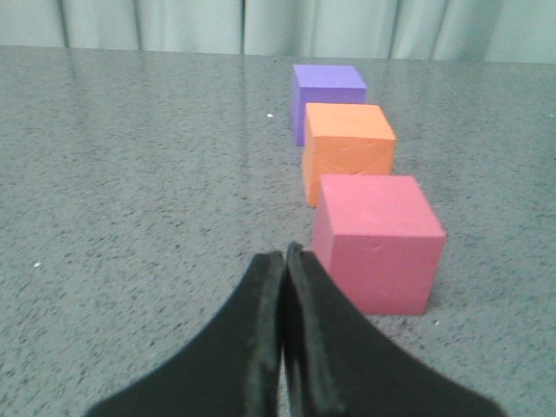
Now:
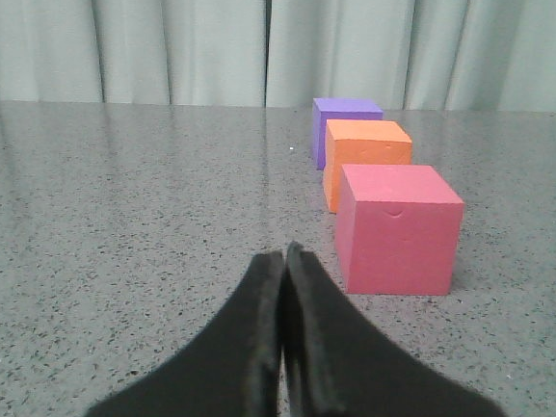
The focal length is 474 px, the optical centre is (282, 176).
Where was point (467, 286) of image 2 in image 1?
[443, 303]
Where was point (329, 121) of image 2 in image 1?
[308, 106]
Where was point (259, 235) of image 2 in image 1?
[234, 237]
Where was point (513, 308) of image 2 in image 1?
[486, 331]
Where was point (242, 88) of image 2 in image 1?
[218, 33]
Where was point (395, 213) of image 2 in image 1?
[375, 246]
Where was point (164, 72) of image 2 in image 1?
[131, 14]
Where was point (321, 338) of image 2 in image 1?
on the gripper
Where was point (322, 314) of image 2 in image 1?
on the gripper
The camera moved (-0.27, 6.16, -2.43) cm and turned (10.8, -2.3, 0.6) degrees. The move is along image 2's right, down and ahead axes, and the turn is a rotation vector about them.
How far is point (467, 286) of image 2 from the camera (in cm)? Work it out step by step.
In image 1: (443, 303)
Lens distortion: small
Without the rotation = (443, 303) rotated by (-10.8, 2.3, -0.6) degrees = (479, 406)
Shift in y = 406 - 286 = 120 px
Pixels from centre = 406 - 176 = 230 px
Depth = (focal length * move down - pixels from centre * move ahead) / shift = (474 * 6.16 - 230 * (-2.43)) / 120 = (2919.84 - (-558.9)) / 120 = 3478.74 / 120 = 29.0 cm
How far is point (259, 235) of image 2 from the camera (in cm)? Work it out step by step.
In image 1: (234, 237)
Lens distortion: small
Without the rotation = (234, 237) rotated by (-10.8, 2.3, -0.6) degrees = (253, 331)
Shift in y = 331 - 235 = 96 px
Pixels from centre = 331 - 176 = 155 px
Depth = (focal length * move down - pixels from centre * move ahead) / shift = (474 * 6.16 - 155 * (-2.43)) / 96 = (2919.84 - (-376.65)) / 96 = 3296.49 / 96 = 34.3 cm
